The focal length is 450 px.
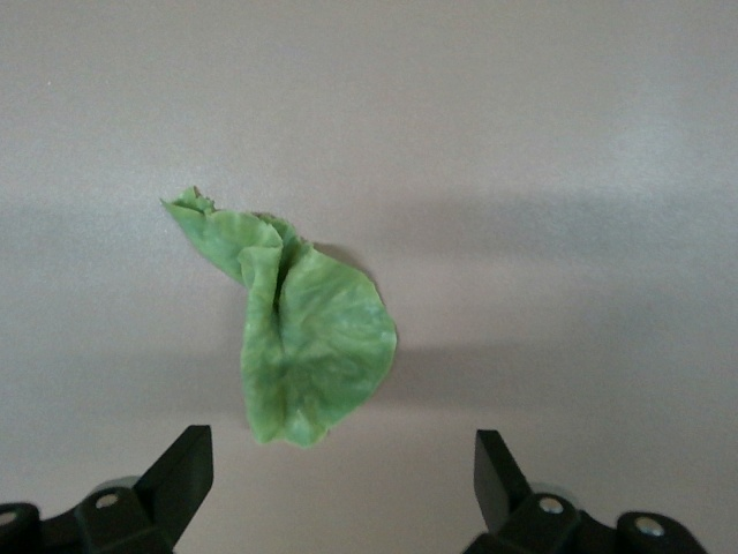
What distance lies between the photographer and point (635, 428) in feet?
0.83

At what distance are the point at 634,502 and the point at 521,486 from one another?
7.79 inches

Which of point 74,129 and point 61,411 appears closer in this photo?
point 74,129

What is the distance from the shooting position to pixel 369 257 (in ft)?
0.78

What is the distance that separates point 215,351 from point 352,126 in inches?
5.56

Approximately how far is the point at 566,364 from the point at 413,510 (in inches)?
4.79

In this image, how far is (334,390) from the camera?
9.53 inches

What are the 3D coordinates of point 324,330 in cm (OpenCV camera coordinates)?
(-2.5, 2.5, 23.2)

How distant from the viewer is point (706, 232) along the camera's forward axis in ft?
0.77

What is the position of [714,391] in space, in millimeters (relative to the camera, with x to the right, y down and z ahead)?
(192, 62, 249)

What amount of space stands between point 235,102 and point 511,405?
21.9 centimetres

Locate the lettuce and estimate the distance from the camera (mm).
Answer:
[307, 335], 231 mm

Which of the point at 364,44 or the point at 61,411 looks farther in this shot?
the point at 61,411

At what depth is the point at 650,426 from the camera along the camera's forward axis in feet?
0.82

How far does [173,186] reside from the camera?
0.761ft

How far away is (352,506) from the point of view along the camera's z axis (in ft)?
0.85

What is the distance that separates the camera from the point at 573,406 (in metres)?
0.25

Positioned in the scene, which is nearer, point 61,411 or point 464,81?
point 464,81
